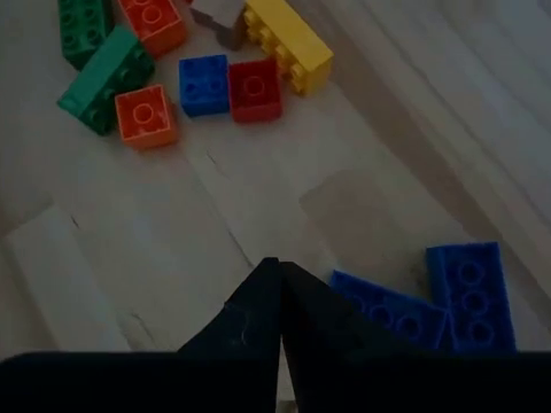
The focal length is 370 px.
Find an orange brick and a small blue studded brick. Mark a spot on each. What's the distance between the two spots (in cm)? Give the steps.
Orange brick: pixel (147, 124), depth: about 23.4 cm
Small blue studded brick: pixel (203, 70), depth: about 23.9 cm
Gap across the image: about 5.0 cm
Depth gap = 23.9 - 23.4 = 0.5 cm
Straight-line distance = sqrt(gap across the image^2 + depth gap^2) = sqrt(5.0^2 + 0.5^2) = 5.0 cm
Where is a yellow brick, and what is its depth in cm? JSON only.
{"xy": [280, 30], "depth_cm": 22.7}
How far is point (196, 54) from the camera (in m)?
0.262
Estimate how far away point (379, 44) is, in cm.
25.4
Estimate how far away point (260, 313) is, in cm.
7.0
